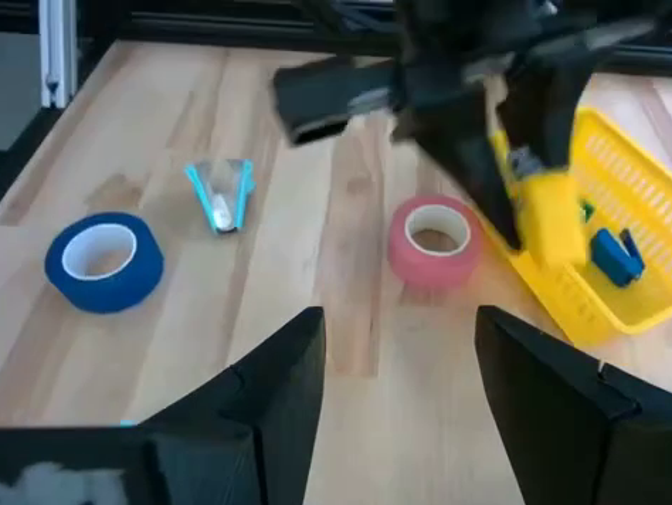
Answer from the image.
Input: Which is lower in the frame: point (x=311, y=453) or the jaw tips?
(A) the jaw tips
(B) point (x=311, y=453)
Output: (B)
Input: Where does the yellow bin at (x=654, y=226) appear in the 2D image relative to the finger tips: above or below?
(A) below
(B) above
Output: (B)
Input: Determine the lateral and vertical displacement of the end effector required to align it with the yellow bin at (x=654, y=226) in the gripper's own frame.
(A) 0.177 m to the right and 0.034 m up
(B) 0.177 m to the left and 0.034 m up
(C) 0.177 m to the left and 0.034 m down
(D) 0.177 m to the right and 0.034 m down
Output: (D)
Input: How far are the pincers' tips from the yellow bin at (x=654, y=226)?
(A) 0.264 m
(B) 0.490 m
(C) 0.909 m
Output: (A)
